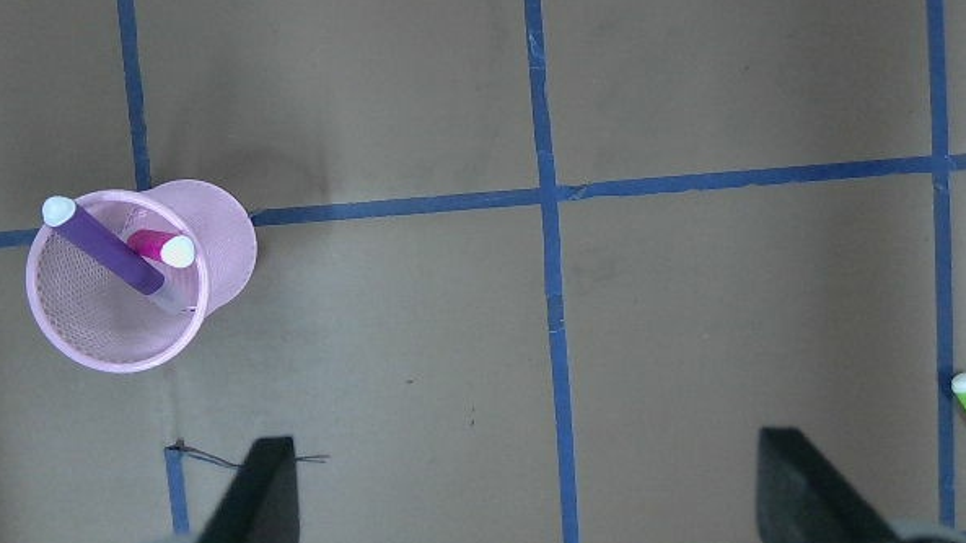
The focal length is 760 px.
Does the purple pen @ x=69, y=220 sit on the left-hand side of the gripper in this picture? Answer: yes
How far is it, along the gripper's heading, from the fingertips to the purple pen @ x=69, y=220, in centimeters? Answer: approximately 18.9 cm
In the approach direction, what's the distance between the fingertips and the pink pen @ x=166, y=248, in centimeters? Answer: approximately 20.1 cm
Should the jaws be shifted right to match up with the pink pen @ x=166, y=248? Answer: no
